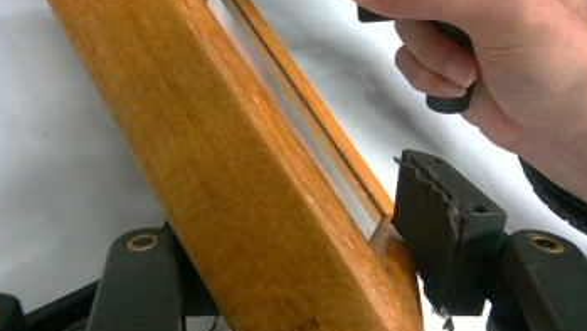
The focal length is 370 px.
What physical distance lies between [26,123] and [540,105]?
0.633 ft

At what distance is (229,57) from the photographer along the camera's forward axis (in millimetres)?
74

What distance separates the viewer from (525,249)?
0.068 metres

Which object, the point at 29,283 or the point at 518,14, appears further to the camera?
the point at 518,14

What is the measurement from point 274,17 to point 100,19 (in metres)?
0.157

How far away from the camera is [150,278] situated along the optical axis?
6.3cm

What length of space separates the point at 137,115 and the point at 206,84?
0.054ft

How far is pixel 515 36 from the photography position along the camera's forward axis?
0.435 feet

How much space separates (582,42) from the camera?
13.1 cm

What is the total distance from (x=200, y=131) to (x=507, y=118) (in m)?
0.160

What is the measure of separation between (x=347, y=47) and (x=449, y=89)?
3.40 inches

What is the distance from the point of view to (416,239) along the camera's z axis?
0.292ft

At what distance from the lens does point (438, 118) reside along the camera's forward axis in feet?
0.840

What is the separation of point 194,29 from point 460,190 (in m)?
0.065

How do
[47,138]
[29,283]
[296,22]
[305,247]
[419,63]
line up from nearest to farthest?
1. [305,247]
2. [29,283]
3. [47,138]
4. [419,63]
5. [296,22]

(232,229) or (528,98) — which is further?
(528,98)

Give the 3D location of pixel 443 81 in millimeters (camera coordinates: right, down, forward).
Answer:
(72, -40, 176)

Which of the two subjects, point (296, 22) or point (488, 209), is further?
point (296, 22)

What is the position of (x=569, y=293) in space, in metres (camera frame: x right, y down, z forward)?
(0.044, 0.020, 0.058)

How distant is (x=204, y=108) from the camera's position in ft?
0.234

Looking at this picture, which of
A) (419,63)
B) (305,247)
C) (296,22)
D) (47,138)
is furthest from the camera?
(296,22)

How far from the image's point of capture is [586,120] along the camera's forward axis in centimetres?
14.8

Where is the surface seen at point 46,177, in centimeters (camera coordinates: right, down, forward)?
(-7.9, 0.4, 11.5)
